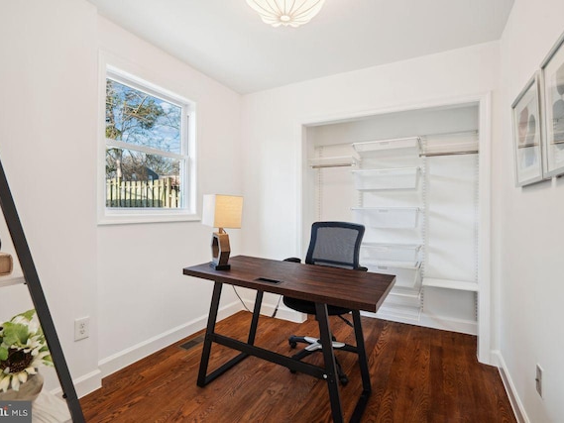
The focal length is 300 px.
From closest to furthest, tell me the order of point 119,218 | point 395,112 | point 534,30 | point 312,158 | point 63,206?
point 534,30 → point 63,206 → point 119,218 → point 395,112 → point 312,158

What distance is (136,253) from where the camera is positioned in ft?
7.54

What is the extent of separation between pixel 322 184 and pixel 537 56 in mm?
2245

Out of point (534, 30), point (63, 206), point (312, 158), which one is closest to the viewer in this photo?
point (534, 30)

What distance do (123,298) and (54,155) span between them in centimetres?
109

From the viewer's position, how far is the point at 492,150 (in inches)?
91.1

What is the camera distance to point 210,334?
6.52 feet

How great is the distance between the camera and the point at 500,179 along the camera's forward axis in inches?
89.4

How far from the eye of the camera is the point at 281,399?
1844mm

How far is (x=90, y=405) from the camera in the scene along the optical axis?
176 cm

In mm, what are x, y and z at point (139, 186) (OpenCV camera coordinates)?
(-1168, -202, 2455)

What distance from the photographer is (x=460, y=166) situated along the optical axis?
114 inches

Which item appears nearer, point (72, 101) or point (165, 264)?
point (72, 101)

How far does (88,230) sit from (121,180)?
532 millimetres

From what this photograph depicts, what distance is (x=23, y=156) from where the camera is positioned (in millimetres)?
1623

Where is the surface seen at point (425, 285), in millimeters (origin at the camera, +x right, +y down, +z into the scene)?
(1336, 691, 2801)

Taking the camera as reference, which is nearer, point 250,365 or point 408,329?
point 250,365

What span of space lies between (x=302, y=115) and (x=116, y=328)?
98.0 inches

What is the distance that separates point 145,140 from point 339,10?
5.76 feet

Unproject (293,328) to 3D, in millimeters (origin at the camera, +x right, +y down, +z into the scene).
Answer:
(116, 1140, 2930)

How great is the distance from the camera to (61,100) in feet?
5.87

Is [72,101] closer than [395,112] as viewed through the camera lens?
Yes

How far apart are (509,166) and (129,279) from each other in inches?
110
